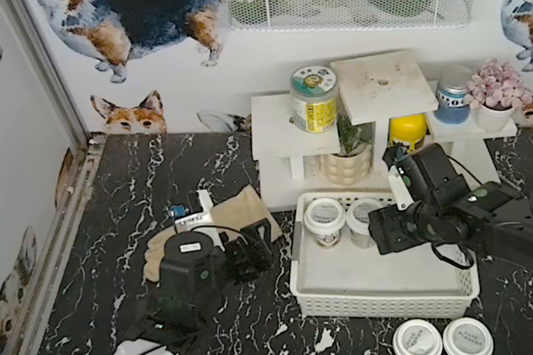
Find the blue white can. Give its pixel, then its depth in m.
(454, 83), 0.977 m
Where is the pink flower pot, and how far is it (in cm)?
(496, 91), 93.8 cm
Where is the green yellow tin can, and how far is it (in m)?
(314, 88), 0.966 m
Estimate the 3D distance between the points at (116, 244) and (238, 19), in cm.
47.2
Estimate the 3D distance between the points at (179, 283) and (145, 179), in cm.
57.1
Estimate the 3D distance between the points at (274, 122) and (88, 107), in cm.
44.7
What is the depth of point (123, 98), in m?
1.202
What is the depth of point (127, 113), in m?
1.235
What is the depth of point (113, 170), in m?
1.186
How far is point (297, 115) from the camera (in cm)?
100.4
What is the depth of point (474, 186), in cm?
72.3
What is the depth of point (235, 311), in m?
0.979
